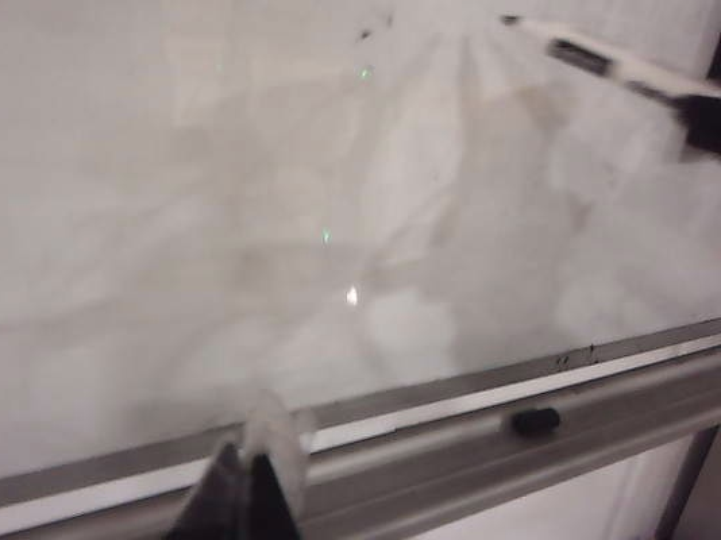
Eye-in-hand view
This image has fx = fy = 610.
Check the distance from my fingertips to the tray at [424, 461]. 359 mm.
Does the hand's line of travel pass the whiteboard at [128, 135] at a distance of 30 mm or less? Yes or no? No.
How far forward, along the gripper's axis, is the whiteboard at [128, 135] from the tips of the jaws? 186 mm.
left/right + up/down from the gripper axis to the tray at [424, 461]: 91 mm to the right, then 267 mm down.
